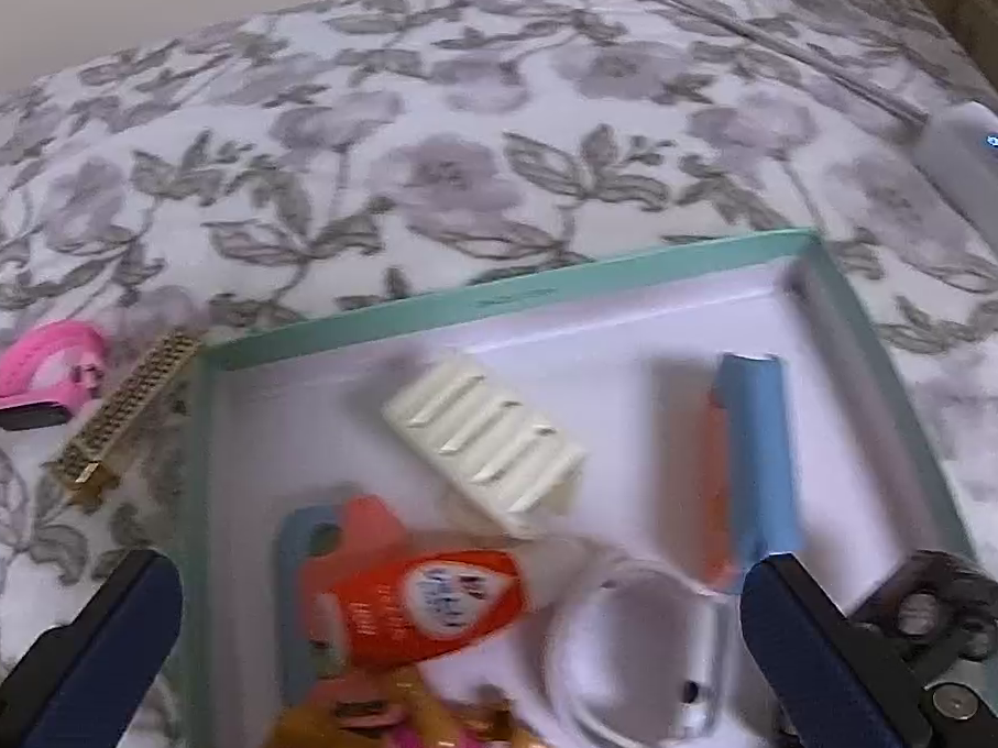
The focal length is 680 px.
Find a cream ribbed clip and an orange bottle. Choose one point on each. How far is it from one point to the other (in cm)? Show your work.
Cream ribbed clip: at (484, 441), depth ≈ 17.3 cm
Orange bottle: at (431, 598), depth ≈ 16.2 cm
Offset across the image ≈ 4.1 cm
Depth offset = 17.3 − 16.2 = 1.1 cm
Straight-line distance = √(offset across the image² + depth offset²) = √(4.1² + 1.1²) = 4.2 cm
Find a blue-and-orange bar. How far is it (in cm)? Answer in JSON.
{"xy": [753, 462], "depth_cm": 16.4}
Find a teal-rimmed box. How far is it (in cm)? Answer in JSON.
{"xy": [862, 332], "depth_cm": 20.0}
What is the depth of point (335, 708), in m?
0.16
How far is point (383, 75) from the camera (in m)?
0.36
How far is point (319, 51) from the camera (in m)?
0.38
